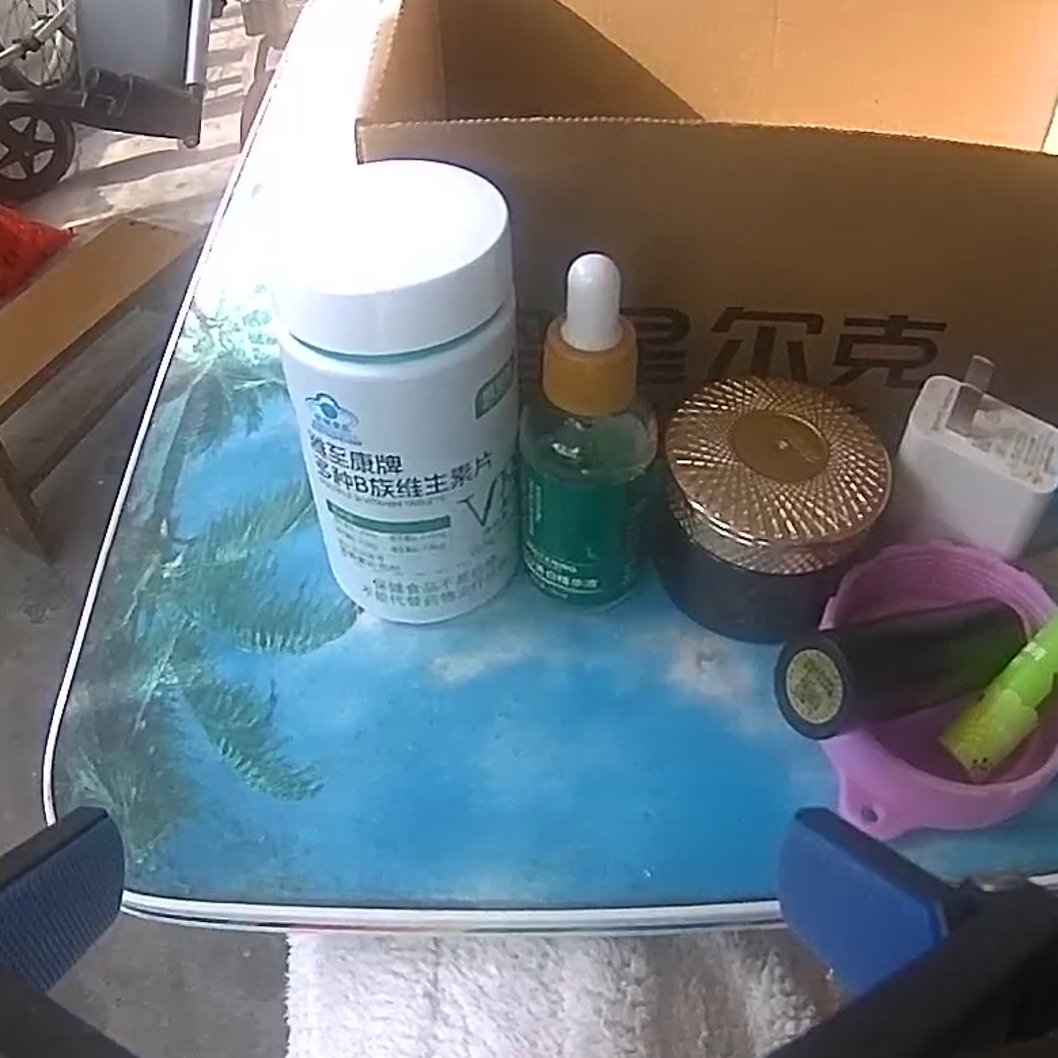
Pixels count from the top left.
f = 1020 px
Is the white pill bottle @ column 409, row 417 narrow enough for the fingers, given they open to 3.1 cm? (yes/no) No.
Does the gold-lidded jar @ column 776, row 505 appear to the left or to the right of the white charger plug @ column 979, row 471 in the frame? Left.
Which way must the gold-lidded jar @ column 776, row 505 move to reach the white pill bottle @ column 409, row 417, left or right? Left.
The green dropper bottle @ column 586, row 485 is where the gold-lidded jar @ column 776, row 505 has to end up. Which way does it move, left or right? Left.
